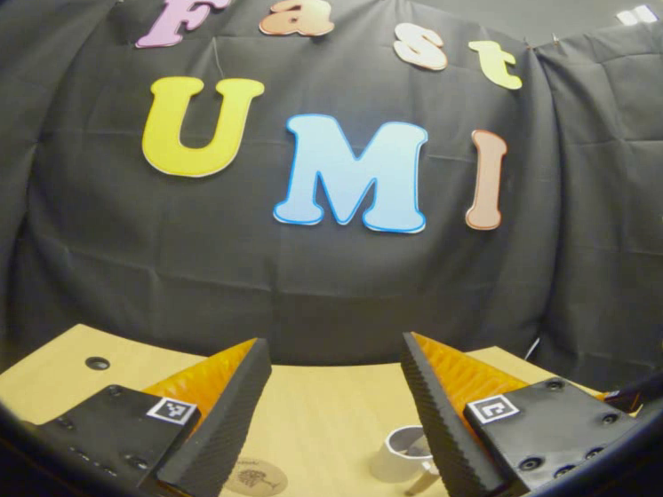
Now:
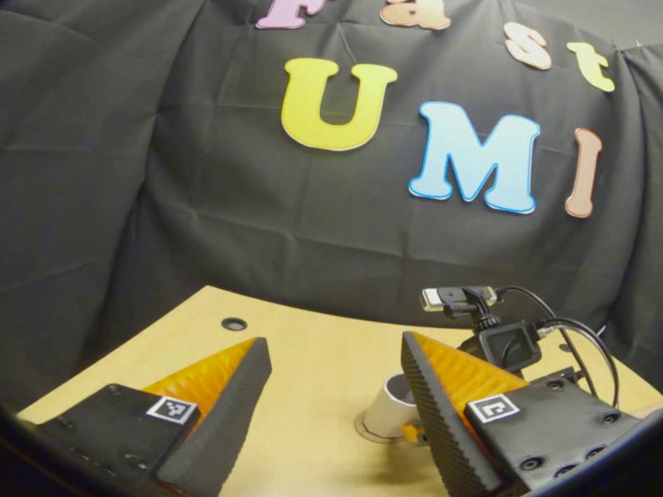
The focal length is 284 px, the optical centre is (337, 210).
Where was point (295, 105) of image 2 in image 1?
[156, 128]
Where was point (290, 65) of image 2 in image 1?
[156, 85]
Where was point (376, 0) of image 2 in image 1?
[260, 10]
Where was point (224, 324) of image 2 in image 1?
[88, 363]
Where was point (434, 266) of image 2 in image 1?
[308, 300]
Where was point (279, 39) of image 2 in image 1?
[154, 58]
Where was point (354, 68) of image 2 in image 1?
[219, 84]
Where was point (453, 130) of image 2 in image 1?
[324, 144]
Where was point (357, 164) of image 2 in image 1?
[220, 190]
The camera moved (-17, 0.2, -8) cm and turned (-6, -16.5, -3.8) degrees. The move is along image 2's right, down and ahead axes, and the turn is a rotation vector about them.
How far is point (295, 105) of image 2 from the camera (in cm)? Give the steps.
Same point in image 1: (156, 128)
Lens distortion: too large to triangulate
Depth ≈ 84.9 cm
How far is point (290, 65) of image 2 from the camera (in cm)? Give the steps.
Same point in image 1: (156, 85)
Lens distortion: too large to triangulate
Depth ≈ 84.8 cm
